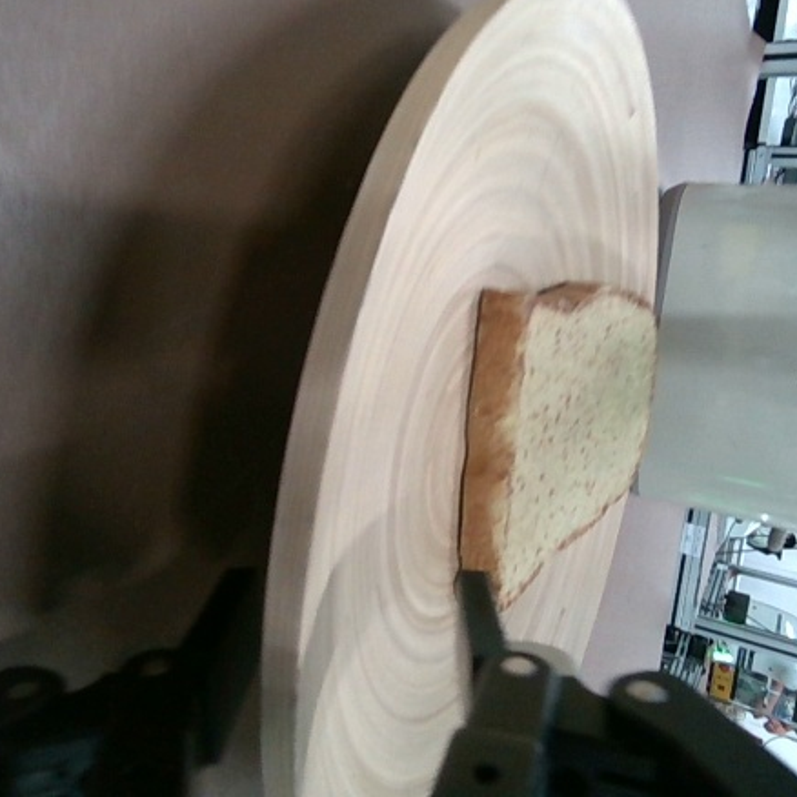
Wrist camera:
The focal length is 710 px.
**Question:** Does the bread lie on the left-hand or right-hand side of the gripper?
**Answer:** right

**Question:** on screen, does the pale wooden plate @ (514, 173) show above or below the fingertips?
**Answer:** above

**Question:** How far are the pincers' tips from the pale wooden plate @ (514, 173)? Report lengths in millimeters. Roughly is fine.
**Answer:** 146

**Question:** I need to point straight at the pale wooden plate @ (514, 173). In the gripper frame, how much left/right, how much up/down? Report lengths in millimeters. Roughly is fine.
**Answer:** right 46; up 118

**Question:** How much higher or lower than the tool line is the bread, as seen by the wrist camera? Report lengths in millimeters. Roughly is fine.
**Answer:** up 55

